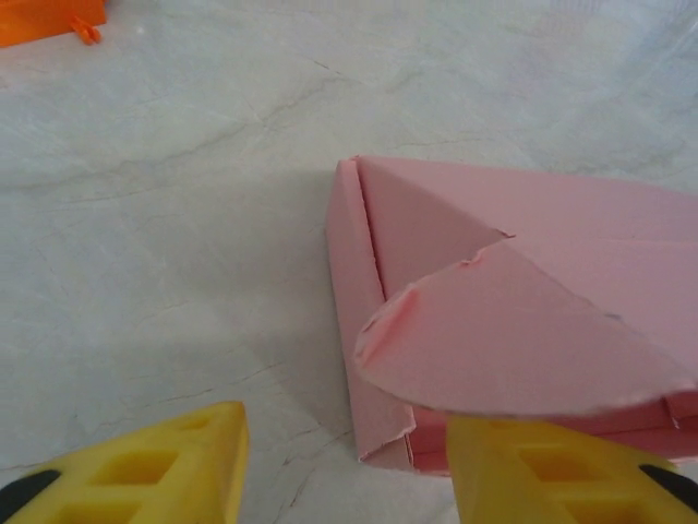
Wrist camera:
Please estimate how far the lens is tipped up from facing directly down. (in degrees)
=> 35 deg
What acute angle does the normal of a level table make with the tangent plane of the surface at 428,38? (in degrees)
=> 90 deg
